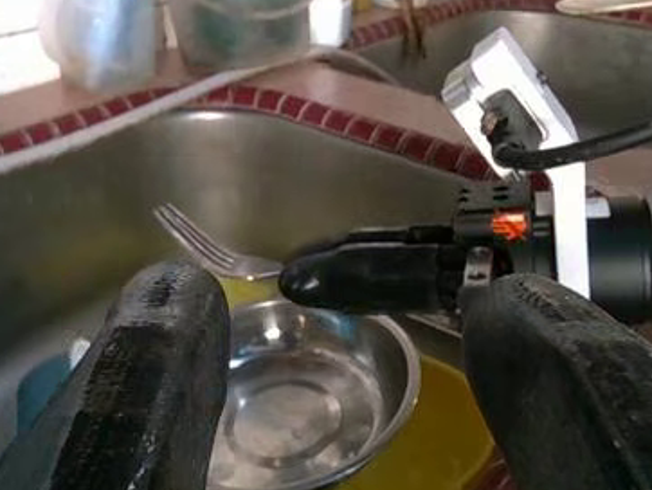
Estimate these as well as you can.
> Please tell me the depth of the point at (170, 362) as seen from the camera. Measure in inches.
Looks like 2.9 inches.
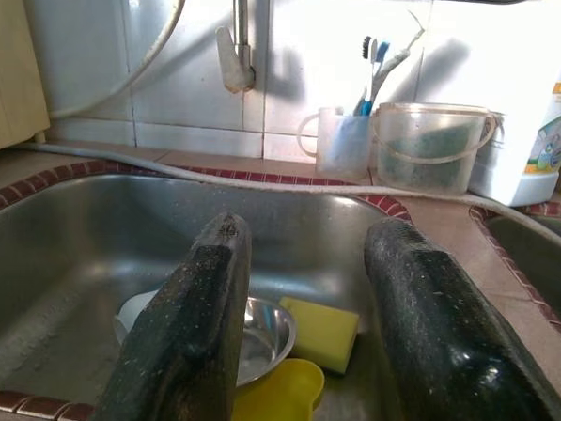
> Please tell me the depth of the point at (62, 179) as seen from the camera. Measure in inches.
Looks like 17.4 inches.
